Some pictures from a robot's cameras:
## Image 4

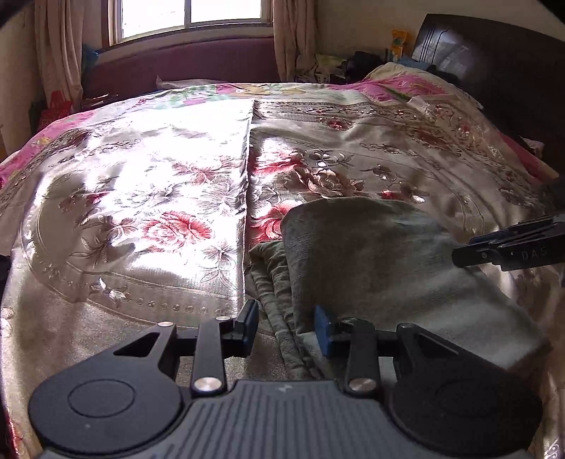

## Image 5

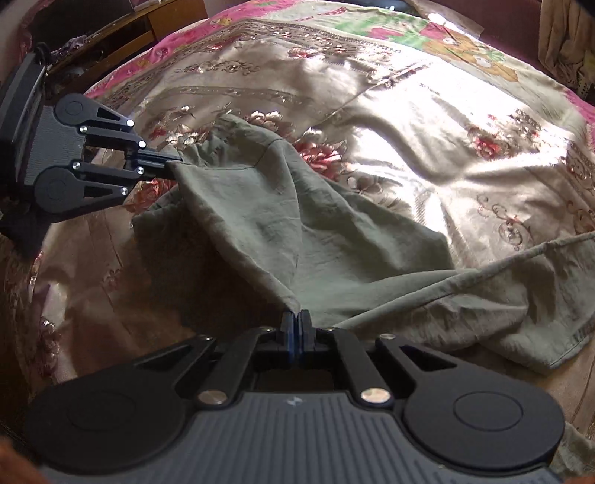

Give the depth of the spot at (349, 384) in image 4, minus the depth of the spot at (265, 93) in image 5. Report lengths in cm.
-36.3 centimetres

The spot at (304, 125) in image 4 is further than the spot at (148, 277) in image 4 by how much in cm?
36.9 centimetres

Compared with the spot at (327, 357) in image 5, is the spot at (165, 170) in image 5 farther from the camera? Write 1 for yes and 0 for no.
1

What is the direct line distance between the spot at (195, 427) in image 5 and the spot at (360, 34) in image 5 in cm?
85.5 centimetres

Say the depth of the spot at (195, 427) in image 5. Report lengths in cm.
4.5 centimetres

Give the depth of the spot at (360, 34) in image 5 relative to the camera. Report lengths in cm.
57.9 centimetres

